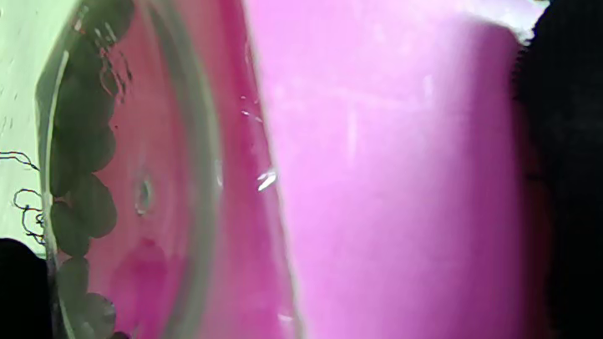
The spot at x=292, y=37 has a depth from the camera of 62 mm.
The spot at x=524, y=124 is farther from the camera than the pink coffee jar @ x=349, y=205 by 20 mm.
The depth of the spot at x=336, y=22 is 67 mm.
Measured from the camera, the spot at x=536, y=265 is 76 mm away.
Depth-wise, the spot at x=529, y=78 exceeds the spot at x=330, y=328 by 24 mm.
